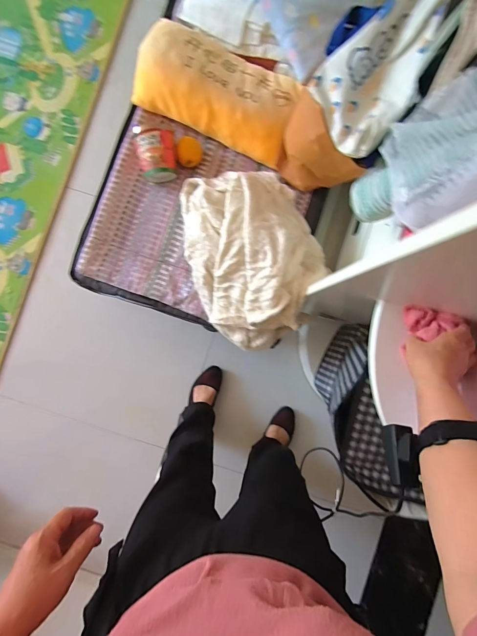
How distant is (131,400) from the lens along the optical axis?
148.9cm

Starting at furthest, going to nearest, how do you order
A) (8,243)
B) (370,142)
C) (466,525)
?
(8,243)
(370,142)
(466,525)

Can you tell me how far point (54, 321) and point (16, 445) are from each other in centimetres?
50.6

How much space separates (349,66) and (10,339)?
4.239 feet

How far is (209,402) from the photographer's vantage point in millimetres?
1088

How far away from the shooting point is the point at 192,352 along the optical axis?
5.187ft

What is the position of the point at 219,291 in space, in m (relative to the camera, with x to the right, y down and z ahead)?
(-0.049, -0.067, 0.810)

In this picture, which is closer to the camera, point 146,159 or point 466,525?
point 466,525

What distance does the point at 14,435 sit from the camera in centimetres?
122.9

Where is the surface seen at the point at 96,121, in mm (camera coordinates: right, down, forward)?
(-525, -724, 1170)

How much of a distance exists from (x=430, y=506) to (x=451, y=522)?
34 mm

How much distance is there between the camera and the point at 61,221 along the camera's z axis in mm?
1173

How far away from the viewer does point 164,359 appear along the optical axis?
156.0cm

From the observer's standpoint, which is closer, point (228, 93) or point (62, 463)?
point (228, 93)

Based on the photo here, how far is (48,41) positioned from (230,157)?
3.029 ft

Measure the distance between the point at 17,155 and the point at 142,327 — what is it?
2.642 ft

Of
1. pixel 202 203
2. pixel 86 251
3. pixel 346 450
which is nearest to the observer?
pixel 346 450

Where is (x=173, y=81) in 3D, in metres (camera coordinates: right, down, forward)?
(-0.165, -0.604, 0.810)

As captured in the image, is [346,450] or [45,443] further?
[45,443]

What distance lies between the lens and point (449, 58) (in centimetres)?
46.5

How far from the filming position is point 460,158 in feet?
1.41

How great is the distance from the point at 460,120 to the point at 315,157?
1.149 ft

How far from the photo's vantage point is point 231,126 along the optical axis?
84.8 cm
